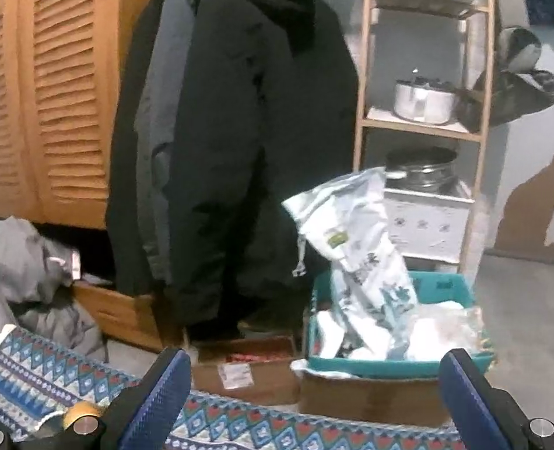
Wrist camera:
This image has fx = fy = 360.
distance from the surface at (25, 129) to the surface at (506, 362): 163.7 cm.
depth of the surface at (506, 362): 93.9 cm.
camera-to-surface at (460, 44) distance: 86.2 cm.
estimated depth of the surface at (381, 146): 100.7 cm.
